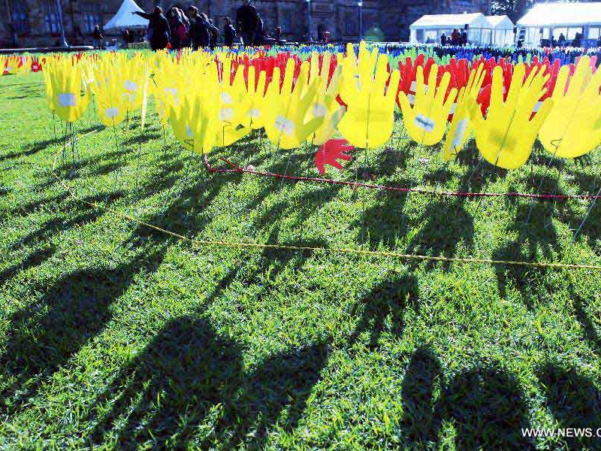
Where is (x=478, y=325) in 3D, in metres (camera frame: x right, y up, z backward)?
(0.73, -0.41, -1.99)

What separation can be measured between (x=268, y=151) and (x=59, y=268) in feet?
8.28

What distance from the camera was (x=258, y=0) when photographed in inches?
1496

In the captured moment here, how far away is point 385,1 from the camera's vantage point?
47.2 metres

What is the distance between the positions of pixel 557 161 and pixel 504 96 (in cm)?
75

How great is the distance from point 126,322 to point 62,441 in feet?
1.96

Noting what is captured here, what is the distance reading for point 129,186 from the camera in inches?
144

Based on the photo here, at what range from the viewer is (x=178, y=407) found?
5.33 feet

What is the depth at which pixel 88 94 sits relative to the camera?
12.5ft

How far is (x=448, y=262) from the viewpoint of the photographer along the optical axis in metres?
2.48

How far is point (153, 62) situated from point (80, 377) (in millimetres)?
4824

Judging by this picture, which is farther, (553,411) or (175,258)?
(175,258)

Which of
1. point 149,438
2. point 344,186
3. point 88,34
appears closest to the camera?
point 149,438

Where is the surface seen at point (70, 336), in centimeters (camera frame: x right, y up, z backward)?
(-94, -45, -195)

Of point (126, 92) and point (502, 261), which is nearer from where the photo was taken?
point (502, 261)

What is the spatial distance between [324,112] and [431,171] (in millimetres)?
1496

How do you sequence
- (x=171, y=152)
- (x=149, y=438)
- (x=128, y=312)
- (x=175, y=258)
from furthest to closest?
1. (x=171, y=152)
2. (x=175, y=258)
3. (x=128, y=312)
4. (x=149, y=438)

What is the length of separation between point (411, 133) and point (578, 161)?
208 centimetres

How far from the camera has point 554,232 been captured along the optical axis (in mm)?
2794

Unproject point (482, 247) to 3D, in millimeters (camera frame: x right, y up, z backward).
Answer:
(994, -121, -2624)

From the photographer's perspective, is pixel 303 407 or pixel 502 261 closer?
pixel 303 407

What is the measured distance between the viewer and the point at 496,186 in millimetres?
3553

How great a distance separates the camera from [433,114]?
2913mm
